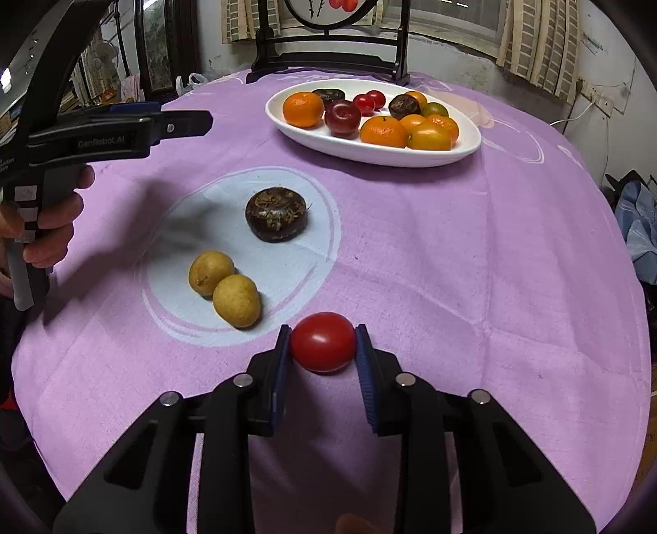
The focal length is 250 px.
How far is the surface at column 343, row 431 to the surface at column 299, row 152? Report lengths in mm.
About 234 mm
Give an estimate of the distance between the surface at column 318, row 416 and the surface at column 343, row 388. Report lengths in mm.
About 18 mm
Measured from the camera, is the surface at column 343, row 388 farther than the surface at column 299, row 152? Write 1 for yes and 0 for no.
0
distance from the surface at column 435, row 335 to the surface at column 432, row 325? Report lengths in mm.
About 6 mm
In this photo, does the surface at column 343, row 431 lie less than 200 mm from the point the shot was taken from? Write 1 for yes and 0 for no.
1
